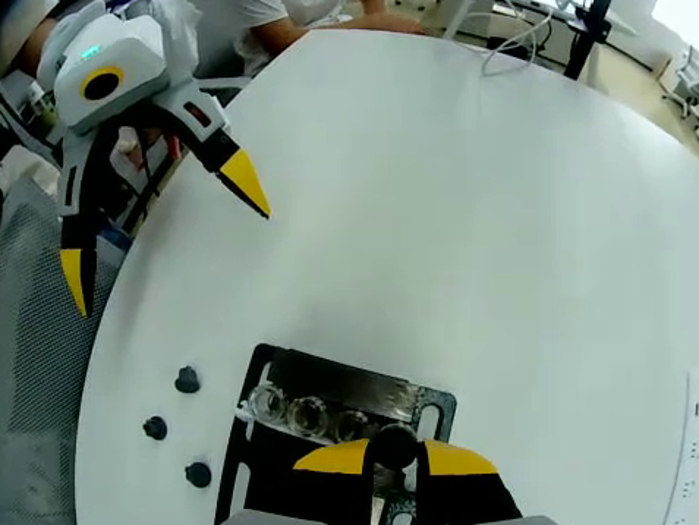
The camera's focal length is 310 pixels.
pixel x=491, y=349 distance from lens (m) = 0.191
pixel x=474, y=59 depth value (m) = 0.369
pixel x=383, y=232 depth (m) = 0.239
